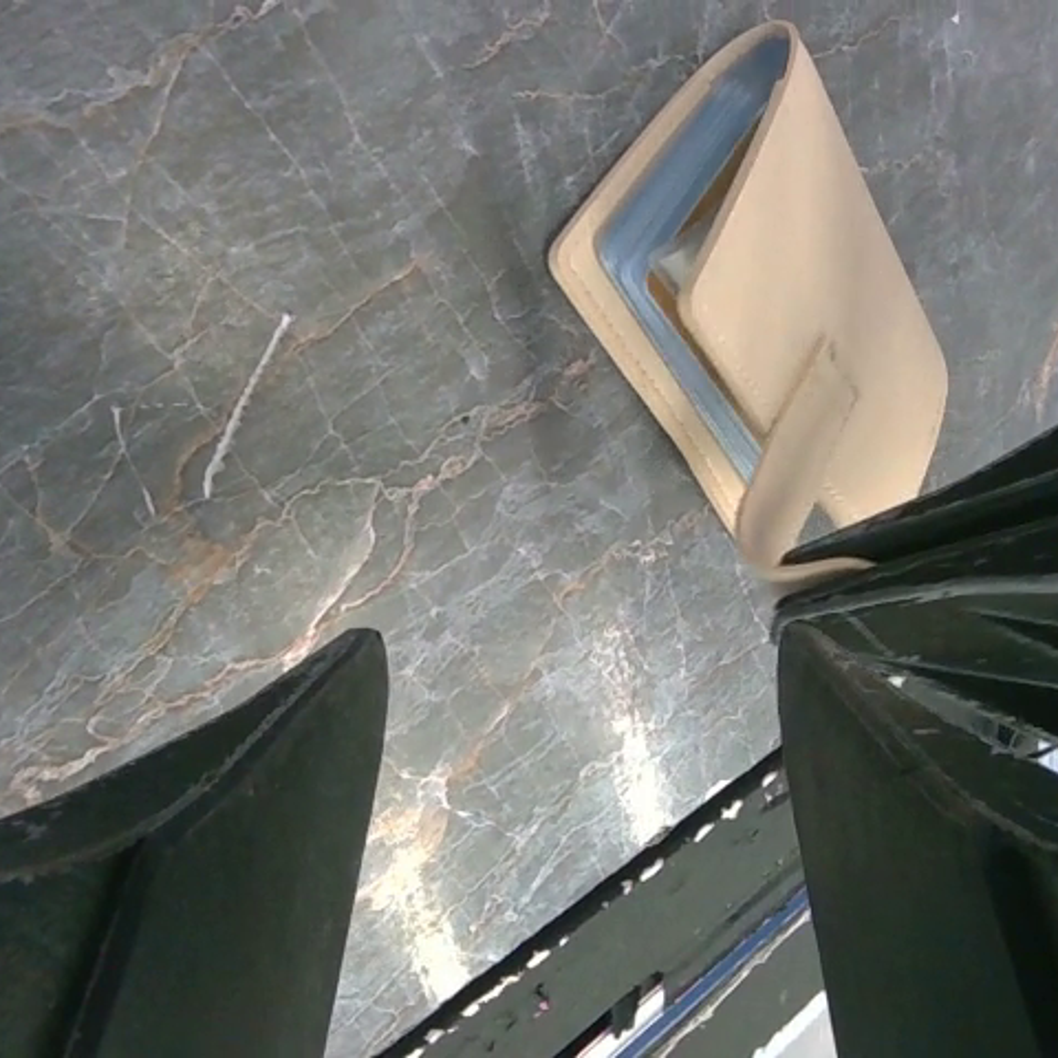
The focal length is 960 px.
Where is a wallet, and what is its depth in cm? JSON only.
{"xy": [728, 270], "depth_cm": 18.6}
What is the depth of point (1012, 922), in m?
0.067
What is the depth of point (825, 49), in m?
0.230
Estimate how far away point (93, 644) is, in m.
0.161
